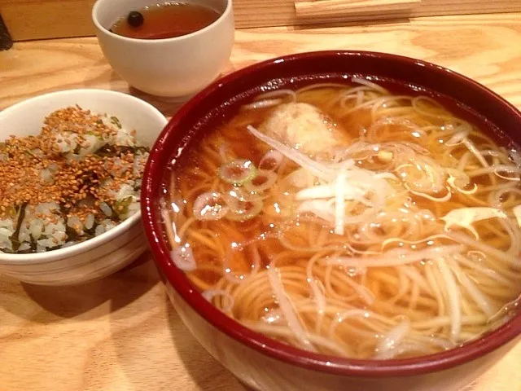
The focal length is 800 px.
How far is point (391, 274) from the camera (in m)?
0.383
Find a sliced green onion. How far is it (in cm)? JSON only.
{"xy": [237, 171], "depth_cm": 43.3}
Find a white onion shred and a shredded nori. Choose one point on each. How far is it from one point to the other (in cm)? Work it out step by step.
White onion shred: pixel (288, 309), depth ≈ 37.2 cm
Shredded nori: pixel (18, 227), depth ≈ 43.3 cm
Difference in the image plane ≈ 14.9 cm
Depth difference = 43.3 − 37.2 = 6.1 cm
Total distance = √(difference in the image plane² + depth difference²) = √(14.9² + 6.1²) = 16.1 cm
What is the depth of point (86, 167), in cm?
44.7
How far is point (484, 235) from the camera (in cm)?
39.8
